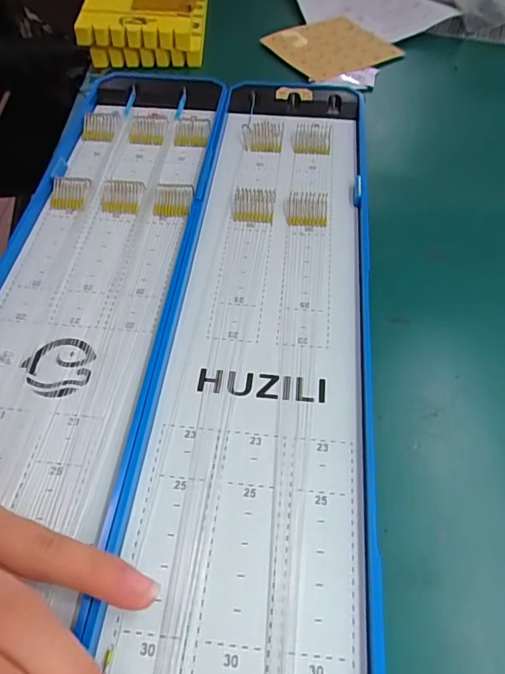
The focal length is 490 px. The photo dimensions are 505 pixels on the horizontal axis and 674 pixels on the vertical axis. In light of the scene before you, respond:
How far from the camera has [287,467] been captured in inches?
7.17

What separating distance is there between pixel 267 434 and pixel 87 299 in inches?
4.26

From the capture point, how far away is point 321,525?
170mm

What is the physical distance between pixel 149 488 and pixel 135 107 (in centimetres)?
25.0

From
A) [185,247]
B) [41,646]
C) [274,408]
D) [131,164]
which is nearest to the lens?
[41,646]

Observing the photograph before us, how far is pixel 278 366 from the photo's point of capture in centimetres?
20.7

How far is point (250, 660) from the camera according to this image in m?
0.147

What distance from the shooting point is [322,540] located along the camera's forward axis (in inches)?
6.56

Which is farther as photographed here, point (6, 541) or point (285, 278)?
point (285, 278)

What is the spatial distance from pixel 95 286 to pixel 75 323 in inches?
0.87

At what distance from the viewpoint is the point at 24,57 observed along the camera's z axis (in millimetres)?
744

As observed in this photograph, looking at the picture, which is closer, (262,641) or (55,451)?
(262,641)

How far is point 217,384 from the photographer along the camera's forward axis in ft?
0.667

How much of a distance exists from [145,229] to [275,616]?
18.9 cm

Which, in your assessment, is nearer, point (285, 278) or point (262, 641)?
point (262, 641)

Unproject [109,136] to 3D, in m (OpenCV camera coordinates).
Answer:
(-0.087, -0.122, 0.298)

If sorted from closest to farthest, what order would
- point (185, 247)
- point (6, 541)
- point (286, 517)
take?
point (6, 541) → point (286, 517) → point (185, 247)

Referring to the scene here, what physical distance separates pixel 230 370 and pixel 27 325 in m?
0.096

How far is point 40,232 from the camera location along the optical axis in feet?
0.856

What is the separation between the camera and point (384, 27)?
1.351 ft

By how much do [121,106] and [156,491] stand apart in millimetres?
253

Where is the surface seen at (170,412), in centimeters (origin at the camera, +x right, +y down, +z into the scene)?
(-3.3, 3.0, 19.5)

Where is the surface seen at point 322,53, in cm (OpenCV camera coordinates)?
(5.4, -21.6, 37.3)
